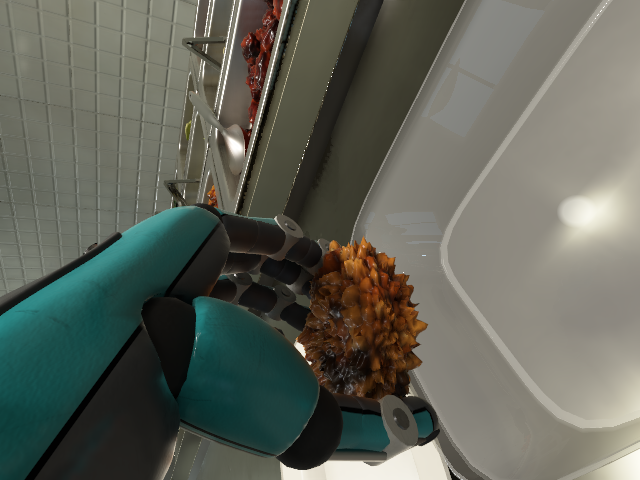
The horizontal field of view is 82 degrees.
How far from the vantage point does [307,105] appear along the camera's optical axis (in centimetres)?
31.2

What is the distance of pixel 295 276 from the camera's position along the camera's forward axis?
0.414 feet

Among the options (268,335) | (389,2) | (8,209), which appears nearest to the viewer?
(268,335)

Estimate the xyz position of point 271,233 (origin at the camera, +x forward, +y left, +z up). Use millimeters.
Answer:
(104, 14, 2)

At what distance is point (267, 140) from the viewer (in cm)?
40.2

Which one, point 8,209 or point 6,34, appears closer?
point 6,34

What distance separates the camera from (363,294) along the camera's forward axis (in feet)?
0.300

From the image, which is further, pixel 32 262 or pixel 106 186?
pixel 32 262

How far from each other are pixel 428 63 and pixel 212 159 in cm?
52.8

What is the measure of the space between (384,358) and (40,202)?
249.7 cm

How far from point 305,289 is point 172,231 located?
0.065m

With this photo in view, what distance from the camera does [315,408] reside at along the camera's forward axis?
65mm

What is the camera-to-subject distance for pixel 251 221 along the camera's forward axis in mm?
99

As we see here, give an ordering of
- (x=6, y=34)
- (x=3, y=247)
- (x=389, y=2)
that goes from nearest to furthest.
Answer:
(x=389, y=2) < (x=6, y=34) < (x=3, y=247)

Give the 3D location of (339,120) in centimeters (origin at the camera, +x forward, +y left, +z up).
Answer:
(28.9, -1.5, 9.4)

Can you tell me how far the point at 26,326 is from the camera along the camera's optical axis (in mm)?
44

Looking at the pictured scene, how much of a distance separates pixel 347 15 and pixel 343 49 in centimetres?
2.2

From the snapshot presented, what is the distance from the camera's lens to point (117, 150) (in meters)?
1.970

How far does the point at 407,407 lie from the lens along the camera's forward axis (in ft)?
0.277

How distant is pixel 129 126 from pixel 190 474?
1743 millimetres

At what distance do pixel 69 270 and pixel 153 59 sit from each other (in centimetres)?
203.1

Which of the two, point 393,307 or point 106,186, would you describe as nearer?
point 393,307

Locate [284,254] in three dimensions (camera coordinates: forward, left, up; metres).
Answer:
(0.114, 0.011, -0.004)
